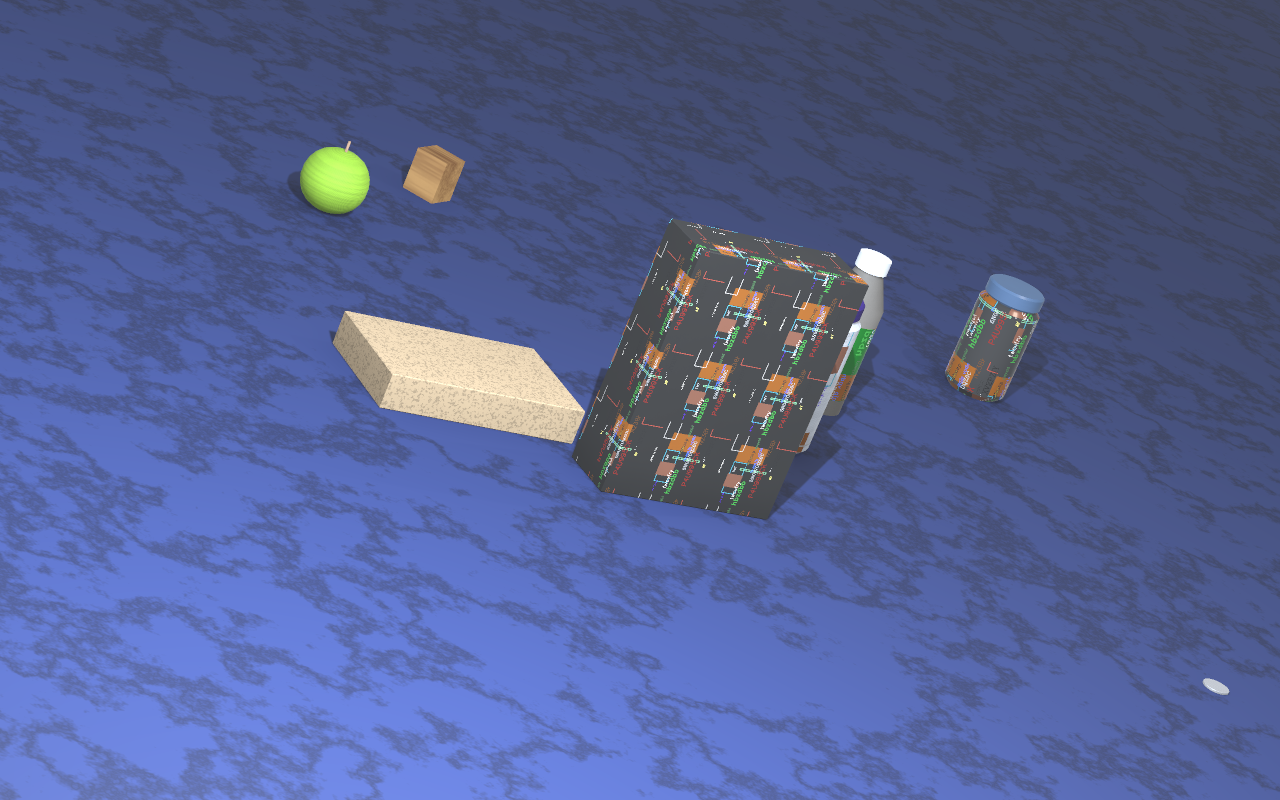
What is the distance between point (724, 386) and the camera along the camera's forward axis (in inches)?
124.84

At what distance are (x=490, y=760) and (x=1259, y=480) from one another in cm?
141.9

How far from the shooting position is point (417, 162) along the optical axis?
12.042ft

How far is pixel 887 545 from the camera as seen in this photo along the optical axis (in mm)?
3309

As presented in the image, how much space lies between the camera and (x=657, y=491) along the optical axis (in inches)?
125.70

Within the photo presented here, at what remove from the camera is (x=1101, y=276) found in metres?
4.327

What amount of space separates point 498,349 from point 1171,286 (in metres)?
1.320

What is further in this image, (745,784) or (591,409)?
(591,409)

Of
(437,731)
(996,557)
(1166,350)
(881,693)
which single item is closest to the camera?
(437,731)

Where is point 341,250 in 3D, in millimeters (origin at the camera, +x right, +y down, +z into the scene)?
(-258, -129, 3457)

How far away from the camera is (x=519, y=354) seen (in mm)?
3294

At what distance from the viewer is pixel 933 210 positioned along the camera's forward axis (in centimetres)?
431.0

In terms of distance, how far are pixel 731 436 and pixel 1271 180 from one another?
2015 mm

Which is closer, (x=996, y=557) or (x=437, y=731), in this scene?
(x=437, y=731)

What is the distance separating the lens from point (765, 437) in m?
3.213

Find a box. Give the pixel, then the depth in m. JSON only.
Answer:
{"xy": [457, 378], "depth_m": 3.187}

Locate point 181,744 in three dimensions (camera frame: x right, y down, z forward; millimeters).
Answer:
(-286, 215, 2497)

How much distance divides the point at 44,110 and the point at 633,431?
2.215ft
